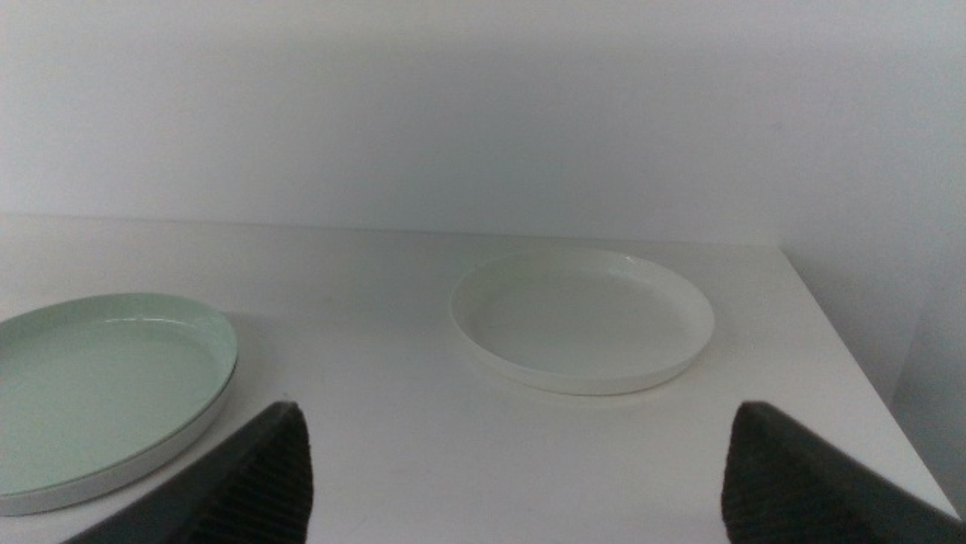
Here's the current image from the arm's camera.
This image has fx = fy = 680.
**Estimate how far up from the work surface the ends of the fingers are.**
18.1 cm.

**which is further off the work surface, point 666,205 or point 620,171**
Point 620,171.

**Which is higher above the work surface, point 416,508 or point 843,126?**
Point 843,126.

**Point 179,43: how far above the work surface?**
16.1 cm.

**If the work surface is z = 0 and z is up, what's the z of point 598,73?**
14.9 cm.

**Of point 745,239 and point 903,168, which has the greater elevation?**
Point 903,168.

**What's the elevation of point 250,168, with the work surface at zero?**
5.0 cm.

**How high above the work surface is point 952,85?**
15.1 cm.

